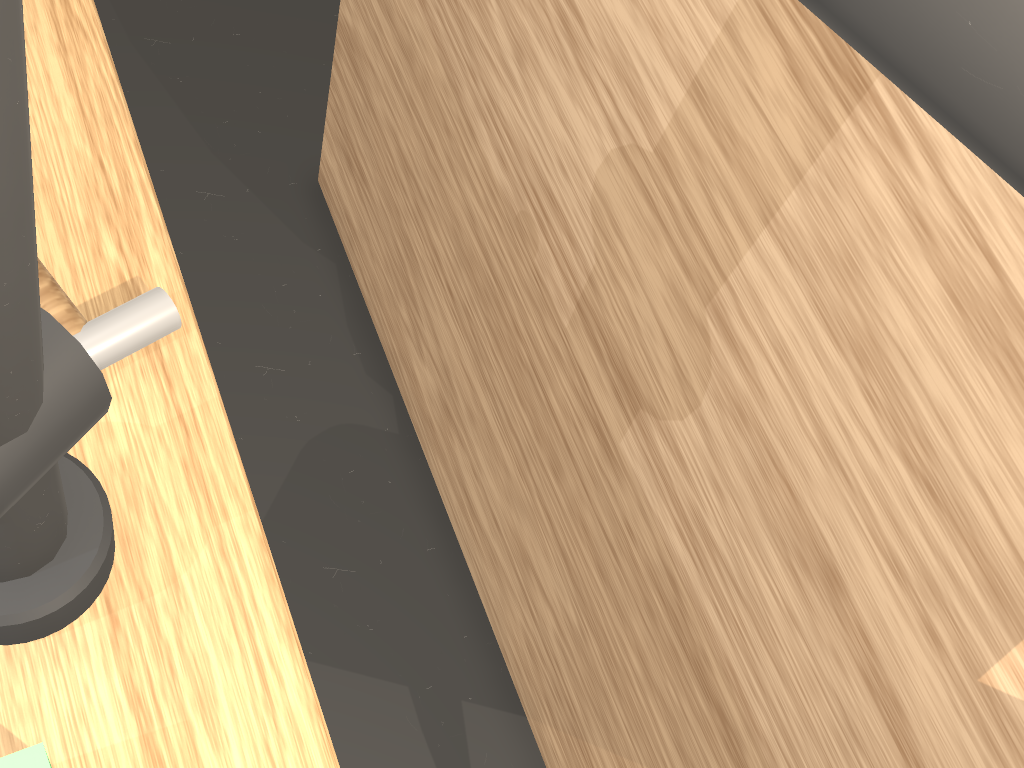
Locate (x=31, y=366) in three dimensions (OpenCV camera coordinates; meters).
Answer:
(-0.181, -0.007, 0.490)

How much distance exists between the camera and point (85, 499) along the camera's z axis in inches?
25.89

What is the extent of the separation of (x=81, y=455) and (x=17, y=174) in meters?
0.347

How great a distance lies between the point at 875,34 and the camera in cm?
18.2

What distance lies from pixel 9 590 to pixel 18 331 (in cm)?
21.9

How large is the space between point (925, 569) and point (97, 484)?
0.426 meters

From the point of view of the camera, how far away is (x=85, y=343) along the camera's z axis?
28.02 inches

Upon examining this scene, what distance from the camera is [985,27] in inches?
6.71

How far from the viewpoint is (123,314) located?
725 millimetres

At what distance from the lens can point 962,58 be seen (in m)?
0.177

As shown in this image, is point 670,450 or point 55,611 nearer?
point 55,611

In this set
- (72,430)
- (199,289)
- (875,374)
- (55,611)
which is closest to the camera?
(72,430)

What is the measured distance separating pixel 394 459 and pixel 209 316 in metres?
0.273

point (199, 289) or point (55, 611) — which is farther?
point (199, 289)

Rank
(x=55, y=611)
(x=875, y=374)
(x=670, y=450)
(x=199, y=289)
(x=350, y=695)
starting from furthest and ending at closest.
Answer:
(x=199, y=289) > (x=350, y=695) > (x=670, y=450) > (x=875, y=374) > (x=55, y=611)

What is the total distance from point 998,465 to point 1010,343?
6.1 cm

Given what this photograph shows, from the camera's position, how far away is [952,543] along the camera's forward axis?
0.646 metres

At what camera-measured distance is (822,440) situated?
0.730m

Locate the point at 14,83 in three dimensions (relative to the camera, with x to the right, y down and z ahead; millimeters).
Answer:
(-135, -81, 354)

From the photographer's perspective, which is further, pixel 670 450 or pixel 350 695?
pixel 350 695

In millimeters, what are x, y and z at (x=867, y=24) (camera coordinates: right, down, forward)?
(49, -50, 181)

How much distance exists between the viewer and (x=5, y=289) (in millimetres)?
426

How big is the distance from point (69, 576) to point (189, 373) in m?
0.151
